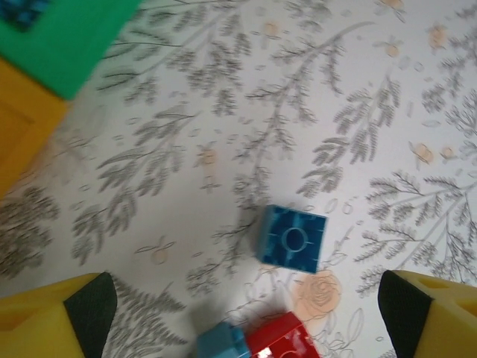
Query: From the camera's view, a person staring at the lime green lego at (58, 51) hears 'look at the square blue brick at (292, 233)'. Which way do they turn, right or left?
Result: right
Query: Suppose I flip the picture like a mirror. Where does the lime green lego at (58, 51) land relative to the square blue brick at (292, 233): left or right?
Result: right
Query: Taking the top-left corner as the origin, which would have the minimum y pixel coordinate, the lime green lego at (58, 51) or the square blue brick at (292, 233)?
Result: the lime green lego
